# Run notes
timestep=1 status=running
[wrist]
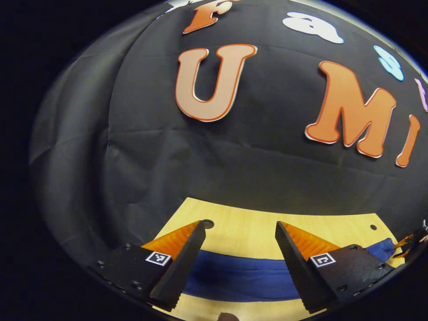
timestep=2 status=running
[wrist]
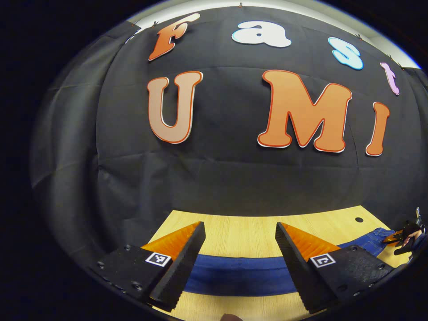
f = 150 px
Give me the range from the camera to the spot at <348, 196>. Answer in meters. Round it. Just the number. 0.45
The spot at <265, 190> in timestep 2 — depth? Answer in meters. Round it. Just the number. 0.57
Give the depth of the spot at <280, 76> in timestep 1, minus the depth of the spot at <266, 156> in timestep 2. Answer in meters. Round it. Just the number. -0.19
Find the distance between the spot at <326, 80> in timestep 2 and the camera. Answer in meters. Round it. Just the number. 0.33
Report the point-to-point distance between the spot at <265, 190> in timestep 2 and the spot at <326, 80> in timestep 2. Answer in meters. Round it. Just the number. 0.59
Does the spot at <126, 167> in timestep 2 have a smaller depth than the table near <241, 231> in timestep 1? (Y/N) N
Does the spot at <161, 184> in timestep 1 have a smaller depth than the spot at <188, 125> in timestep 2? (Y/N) N
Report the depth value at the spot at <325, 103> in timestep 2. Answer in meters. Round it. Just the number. 0.36
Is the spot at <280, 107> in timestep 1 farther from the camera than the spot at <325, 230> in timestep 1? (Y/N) N
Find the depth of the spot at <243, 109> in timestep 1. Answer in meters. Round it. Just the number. 0.40
